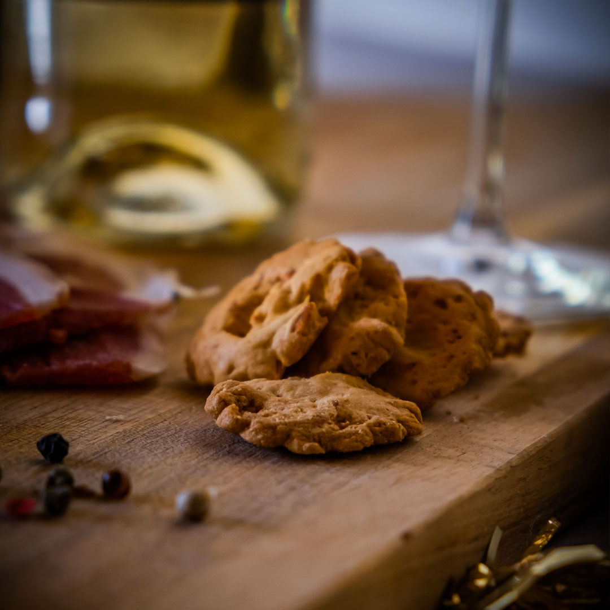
Roughly how long would you say the cracker with visible crumb seen at (273, 313) is (centimeters)? Return JSON.
=> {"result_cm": 4.3}
Roughly how long would you say the golden brown cracker seen at (313, 413) is (centimeters)? Return JSON.
=> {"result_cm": 4.1}
What's the length of the vector from the golden brown cracker seen at (313, 413) to the cracker with visible crumb seen at (273, 313) (centimeters)? Return JSON.
=> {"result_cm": 3.4}
